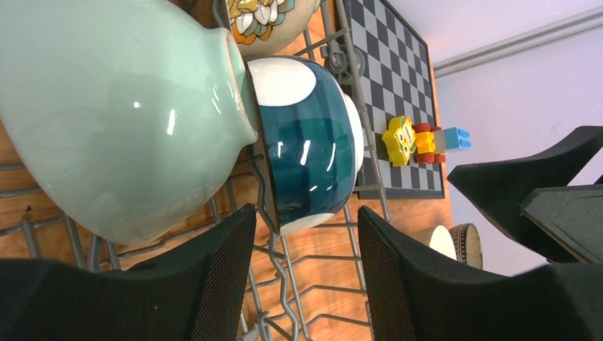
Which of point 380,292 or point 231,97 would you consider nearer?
point 380,292

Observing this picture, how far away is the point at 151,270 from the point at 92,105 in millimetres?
59

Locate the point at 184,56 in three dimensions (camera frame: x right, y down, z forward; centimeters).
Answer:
(-4.5, -4.3, 11.2)

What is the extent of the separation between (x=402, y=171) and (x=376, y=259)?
0.362 metres

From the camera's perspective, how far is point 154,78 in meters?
0.105

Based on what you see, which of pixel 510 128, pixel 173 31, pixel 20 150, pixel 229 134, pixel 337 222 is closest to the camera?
pixel 20 150

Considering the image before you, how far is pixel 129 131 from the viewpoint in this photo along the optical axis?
0.334ft

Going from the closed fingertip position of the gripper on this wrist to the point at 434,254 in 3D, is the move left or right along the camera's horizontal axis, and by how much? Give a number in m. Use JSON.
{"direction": "right", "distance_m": 0.038}

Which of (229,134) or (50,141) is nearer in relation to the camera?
(50,141)

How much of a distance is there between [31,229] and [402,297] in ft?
0.558

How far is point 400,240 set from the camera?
99 mm

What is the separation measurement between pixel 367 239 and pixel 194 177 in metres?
0.075

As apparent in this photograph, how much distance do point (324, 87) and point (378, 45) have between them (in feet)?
1.056

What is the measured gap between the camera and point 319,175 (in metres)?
0.157

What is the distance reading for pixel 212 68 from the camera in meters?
0.120

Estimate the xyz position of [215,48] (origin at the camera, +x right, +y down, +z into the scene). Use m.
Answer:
(-0.037, -0.050, 0.123)

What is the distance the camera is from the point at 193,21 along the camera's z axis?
126 millimetres

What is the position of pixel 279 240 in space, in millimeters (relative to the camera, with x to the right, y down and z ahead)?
(-24, 59, 270)

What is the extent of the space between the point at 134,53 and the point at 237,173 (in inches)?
5.86

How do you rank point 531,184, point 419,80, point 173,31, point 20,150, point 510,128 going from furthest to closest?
point 510,128
point 419,80
point 531,184
point 173,31
point 20,150

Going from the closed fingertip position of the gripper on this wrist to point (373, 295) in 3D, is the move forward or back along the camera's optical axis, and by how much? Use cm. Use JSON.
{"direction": "back", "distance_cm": 4.0}

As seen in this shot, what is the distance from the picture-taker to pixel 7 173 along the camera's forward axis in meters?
0.143

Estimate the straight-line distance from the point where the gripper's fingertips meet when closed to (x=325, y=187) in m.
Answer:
0.020

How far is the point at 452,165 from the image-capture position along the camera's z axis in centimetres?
72.3

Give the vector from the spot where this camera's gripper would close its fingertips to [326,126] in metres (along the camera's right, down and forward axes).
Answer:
(0.011, -0.042, 0.006)

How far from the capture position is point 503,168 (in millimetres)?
208

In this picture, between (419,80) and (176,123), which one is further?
(419,80)
